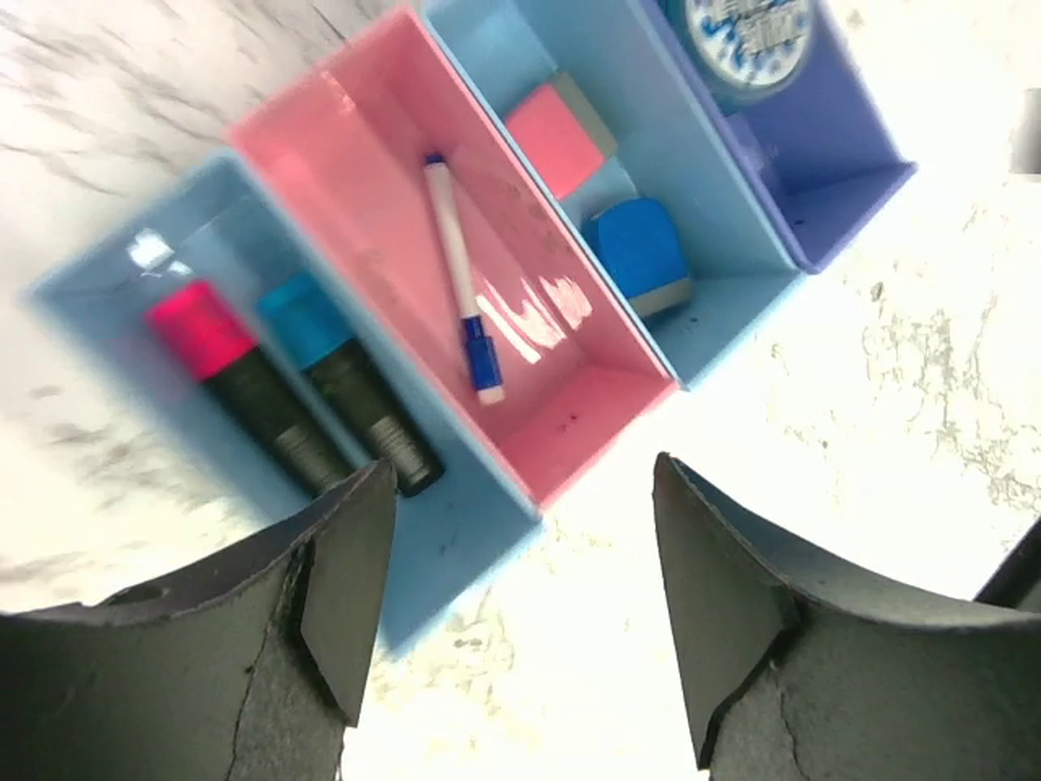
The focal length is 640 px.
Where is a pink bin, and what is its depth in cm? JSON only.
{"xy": [342, 142], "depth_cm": 26.9}
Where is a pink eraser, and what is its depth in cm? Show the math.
Position in the image: (544, 126)
Opposite edges: (528, 98), (583, 181)
Apparent size = √((583 - 528)² + (181 - 98)²) = 100 px
Actual size ≈ 4.2 cm
Depth = focal length × actual size / apparent size = 640 × 4.2 / 100 = 26.9 cm
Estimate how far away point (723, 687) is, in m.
0.096
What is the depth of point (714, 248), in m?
0.299
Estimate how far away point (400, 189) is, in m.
0.279
